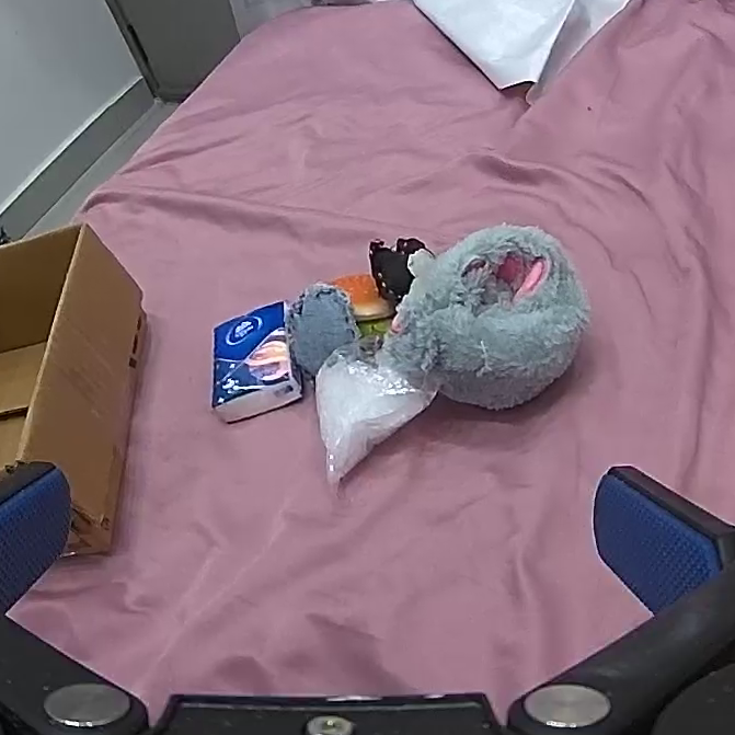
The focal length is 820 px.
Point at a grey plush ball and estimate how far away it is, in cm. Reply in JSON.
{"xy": [508, 345], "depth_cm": 36.0}
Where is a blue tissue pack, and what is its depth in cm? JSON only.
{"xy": [253, 359], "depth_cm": 46.7}
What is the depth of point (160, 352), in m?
0.532
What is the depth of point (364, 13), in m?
0.781
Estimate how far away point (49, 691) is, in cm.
5.7
